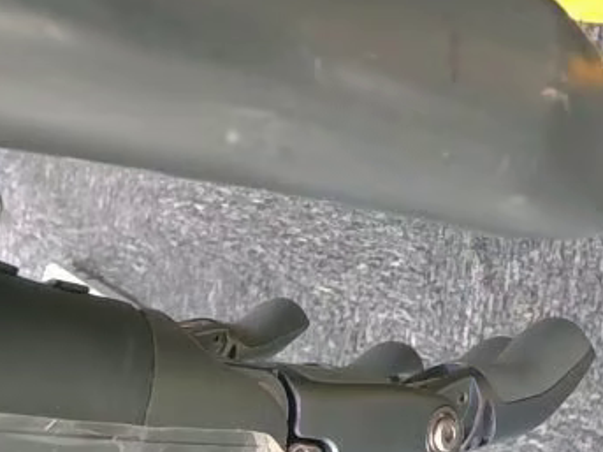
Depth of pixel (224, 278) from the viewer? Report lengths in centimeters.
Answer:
107.2 centimeters
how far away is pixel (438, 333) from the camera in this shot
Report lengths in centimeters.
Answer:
82.4 centimeters
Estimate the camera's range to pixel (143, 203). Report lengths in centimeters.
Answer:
119.9 centimeters
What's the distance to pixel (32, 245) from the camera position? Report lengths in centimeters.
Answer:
144.7 centimeters
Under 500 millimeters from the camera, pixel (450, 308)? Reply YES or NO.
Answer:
NO
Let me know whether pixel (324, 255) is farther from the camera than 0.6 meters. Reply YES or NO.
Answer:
YES
